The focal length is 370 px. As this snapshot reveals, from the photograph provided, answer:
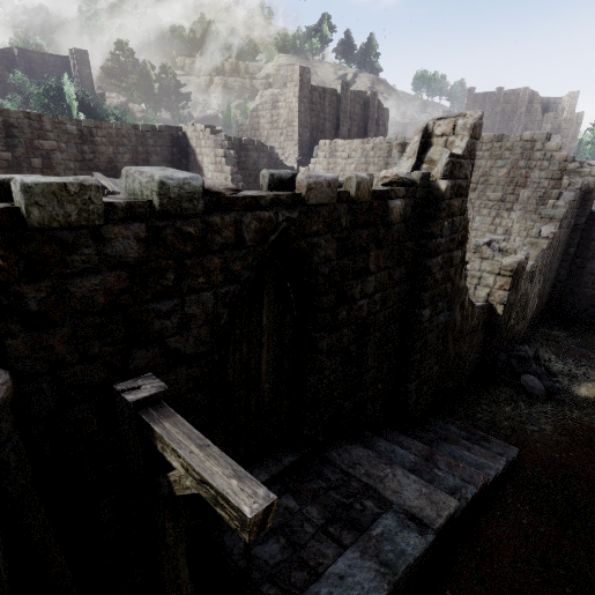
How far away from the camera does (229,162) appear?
21055 millimetres

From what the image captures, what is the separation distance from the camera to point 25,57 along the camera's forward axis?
135 feet

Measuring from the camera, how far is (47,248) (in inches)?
118

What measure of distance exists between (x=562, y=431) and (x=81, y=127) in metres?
24.5

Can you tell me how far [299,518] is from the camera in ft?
18.1

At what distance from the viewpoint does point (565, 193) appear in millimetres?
16657

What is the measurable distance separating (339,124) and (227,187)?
31.9 meters

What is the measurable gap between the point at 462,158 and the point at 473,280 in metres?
6.06

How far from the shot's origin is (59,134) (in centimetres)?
1936

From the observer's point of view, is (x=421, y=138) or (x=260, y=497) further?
(x=421, y=138)

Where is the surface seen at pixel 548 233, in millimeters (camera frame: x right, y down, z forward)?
(10799, -2682, 15857)

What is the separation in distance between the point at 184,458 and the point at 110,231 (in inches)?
82.1

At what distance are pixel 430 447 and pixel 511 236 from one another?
647 inches

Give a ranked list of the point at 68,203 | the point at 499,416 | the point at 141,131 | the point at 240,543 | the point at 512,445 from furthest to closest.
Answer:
1. the point at 141,131
2. the point at 499,416
3. the point at 512,445
4. the point at 240,543
5. the point at 68,203

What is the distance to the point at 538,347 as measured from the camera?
1587cm

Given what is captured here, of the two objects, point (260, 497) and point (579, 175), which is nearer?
point (260, 497)

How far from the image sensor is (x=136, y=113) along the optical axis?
3145 inches

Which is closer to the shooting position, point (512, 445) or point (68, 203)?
point (68, 203)

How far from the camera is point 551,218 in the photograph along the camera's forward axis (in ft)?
52.5

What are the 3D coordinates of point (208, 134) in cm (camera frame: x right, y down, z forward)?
(-496, -902, 2154)

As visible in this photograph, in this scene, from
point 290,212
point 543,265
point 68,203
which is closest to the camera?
point 68,203

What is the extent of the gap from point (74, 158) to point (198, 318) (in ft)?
66.7

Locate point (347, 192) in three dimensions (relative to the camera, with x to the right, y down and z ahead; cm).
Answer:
(72, -149, 541)
